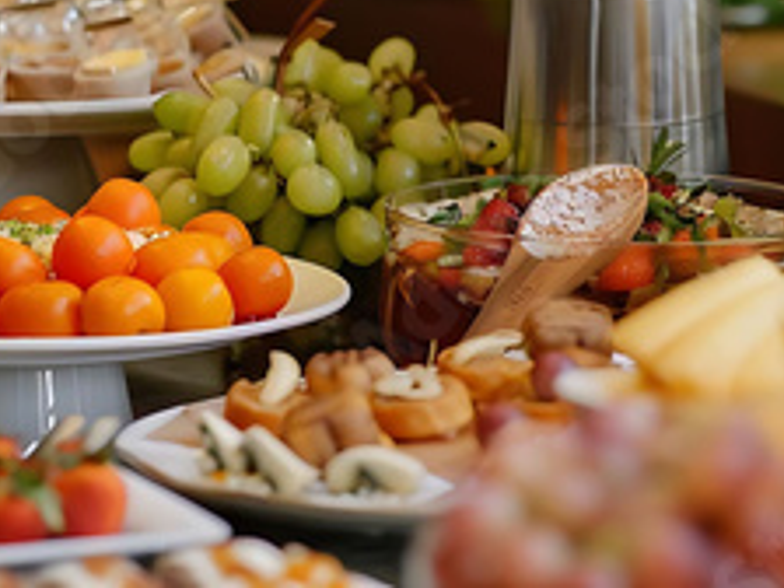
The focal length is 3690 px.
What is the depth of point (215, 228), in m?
1.95
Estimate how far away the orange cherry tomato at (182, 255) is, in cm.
186.1
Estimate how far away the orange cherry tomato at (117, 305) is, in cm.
181.4
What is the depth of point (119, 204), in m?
1.95
